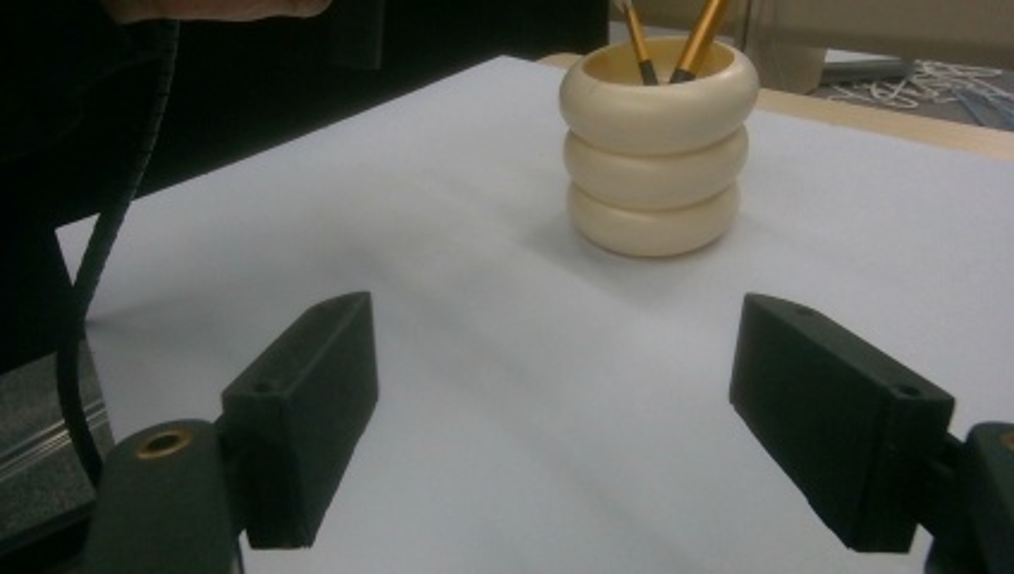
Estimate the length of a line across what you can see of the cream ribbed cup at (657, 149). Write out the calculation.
True span ≈ 9.6 cm
Opposite edges: (566, 152), (748, 148)
Span in pixels = √((748 - 566)² + (152 - 148)²) = 182 px
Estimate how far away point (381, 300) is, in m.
0.306
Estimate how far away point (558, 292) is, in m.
0.290
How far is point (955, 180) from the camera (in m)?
0.324
